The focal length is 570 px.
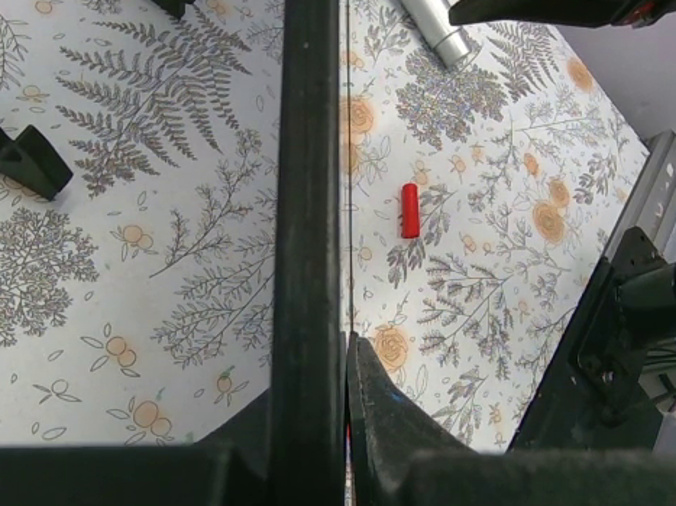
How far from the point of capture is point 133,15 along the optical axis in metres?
0.349

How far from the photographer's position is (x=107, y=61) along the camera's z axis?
329 mm

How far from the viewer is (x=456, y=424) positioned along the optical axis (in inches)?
14.66

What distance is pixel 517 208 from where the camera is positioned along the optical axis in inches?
18.97

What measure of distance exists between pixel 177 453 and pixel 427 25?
1.620 feet

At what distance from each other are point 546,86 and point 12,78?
47.5cm

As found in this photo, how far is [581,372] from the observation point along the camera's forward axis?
1.485ft

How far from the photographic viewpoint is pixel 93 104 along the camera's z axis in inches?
12.45

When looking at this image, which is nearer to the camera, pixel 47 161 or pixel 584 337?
pixel 47 161

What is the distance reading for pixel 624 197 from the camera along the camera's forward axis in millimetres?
583

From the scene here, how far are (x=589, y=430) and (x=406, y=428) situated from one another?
1.369 ft

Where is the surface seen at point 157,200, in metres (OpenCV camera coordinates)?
(-0.100, -0.029, 0.317)

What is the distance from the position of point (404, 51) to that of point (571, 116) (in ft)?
0.696

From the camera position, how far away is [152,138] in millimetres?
328

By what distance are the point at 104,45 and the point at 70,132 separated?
63 millimetres

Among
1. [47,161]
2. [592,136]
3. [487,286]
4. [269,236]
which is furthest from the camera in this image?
[592,136]

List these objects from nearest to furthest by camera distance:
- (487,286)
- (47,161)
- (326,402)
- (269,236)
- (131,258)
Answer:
1. (326,402)
2. (47,161)
3. (131,258)
4. (269,236)
5. (487,286)

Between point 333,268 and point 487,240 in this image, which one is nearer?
point 333,268

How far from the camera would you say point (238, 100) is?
1.208 feet

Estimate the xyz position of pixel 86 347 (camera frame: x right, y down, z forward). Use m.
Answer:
(-0.121, 0.046, 0.272)

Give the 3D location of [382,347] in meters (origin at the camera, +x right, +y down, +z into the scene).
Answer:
(0.029, 0.061, 0.362)

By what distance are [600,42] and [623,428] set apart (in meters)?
0.445

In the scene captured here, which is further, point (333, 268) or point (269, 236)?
point (269, 236)
